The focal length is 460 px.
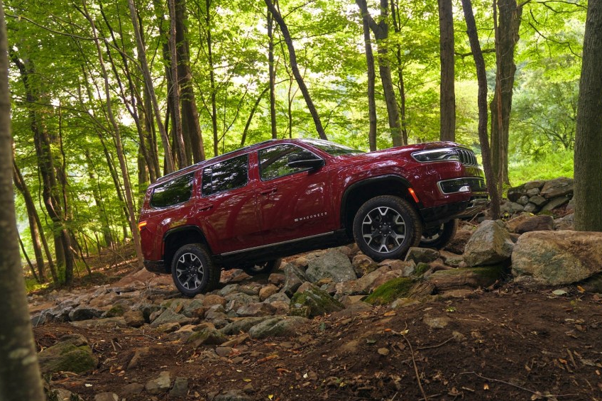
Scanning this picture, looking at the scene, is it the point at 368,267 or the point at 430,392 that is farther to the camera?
the point at 368,267

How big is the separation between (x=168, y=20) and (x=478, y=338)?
11867mm

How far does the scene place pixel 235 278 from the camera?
8890 millimetres

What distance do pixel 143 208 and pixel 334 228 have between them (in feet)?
12.6

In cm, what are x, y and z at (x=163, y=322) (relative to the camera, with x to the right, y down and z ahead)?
(-180, 160, 607)

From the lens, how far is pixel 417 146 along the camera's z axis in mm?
6218

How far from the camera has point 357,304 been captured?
502cm

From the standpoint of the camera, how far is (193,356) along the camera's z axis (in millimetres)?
4320

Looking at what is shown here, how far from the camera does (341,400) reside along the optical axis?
2.95m

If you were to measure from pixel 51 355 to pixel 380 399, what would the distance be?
2976 millimetres

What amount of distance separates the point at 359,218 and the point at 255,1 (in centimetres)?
1106

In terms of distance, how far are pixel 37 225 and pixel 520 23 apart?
18.3 meters

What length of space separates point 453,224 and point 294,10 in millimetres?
9716

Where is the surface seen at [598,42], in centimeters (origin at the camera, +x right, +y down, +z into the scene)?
(326, -173, 508)

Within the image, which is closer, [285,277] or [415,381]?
[415,381]

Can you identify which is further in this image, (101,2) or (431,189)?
(101,2)

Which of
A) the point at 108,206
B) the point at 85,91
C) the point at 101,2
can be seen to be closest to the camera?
the point at 101,2

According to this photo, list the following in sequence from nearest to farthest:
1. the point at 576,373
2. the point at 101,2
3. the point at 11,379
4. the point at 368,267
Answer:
1. the point at 11,379
2. the point at 576,373
3. the point at 368,267
4. the point at 101,2

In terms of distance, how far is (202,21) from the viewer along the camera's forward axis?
14.3 metres

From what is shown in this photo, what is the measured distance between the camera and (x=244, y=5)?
14569 millimetres

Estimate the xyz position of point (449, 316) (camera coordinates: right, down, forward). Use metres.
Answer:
(1.17, 0.92, 3.67)

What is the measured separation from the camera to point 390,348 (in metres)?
3.34

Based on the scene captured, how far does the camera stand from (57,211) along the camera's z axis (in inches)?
646
